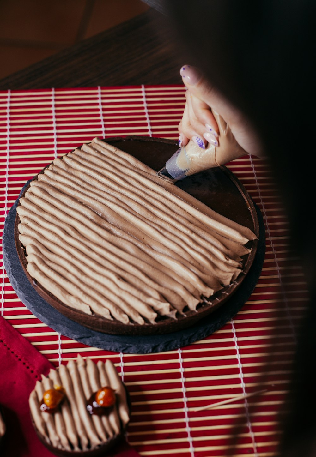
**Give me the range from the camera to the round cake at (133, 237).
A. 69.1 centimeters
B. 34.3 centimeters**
A

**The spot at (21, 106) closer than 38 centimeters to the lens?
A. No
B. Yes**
A

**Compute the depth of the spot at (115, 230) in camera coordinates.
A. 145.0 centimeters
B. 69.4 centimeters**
B

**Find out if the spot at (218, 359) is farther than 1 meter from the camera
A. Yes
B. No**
B

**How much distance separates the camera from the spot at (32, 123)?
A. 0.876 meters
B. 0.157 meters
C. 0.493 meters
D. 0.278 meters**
A

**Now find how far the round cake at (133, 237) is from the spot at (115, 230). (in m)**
0.020 meters

